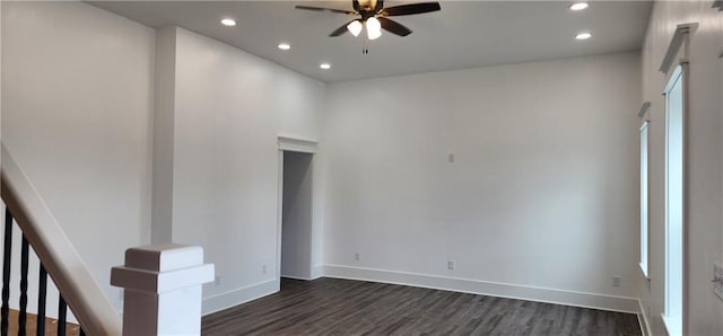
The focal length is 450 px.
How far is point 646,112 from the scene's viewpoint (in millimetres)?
4246

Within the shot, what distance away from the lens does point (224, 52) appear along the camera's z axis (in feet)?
17.3

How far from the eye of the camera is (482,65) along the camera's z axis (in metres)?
6.11

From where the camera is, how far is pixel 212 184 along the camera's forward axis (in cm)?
512

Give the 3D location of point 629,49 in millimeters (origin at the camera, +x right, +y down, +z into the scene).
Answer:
(3185, -1415, 5285)

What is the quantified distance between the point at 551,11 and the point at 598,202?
2.57m

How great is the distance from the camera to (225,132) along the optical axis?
17.3 ft

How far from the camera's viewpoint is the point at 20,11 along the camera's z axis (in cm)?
365

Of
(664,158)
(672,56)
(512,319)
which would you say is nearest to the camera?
(672,56)

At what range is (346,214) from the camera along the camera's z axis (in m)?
7.08

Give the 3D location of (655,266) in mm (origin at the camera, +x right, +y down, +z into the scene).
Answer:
(2382, 800, 3604)

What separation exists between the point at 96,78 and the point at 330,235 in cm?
408

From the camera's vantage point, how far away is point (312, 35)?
4.97 m

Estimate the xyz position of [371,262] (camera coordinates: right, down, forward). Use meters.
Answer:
(0.15, 1.46, 6.88)

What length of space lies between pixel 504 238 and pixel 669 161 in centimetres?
322

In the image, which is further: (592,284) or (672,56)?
(592,284)

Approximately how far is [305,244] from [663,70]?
5.32 metres

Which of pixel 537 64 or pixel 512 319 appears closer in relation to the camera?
pixel 512 319

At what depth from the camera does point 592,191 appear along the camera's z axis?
5.54 meters

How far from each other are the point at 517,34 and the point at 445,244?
9.88 feet

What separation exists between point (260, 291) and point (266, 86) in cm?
271

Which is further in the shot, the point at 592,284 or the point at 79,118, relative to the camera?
the point at 592,284

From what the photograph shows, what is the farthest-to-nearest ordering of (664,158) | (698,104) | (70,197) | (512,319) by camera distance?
1. (512,319)
2. (70,197)
3. (664,158)
4. (698,104)
